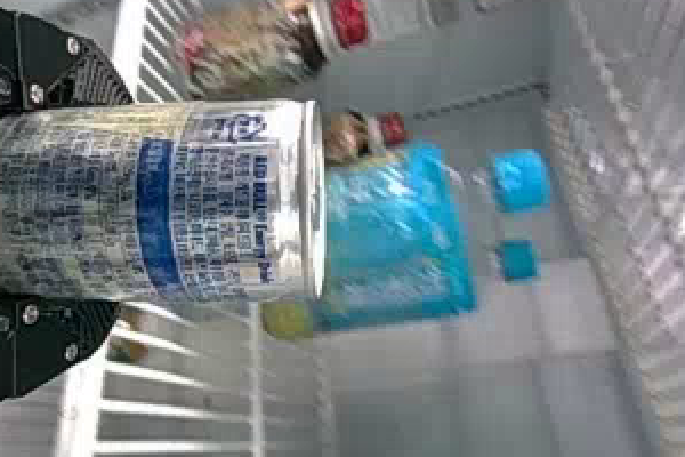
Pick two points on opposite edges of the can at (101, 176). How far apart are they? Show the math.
Real span ~ 5.0 cm
Edges: (101, 108), (101, 298)
Span in pixels = 298 - 108 = 190 px
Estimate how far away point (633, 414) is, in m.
0.413
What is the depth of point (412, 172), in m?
0.250
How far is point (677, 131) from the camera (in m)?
0.260
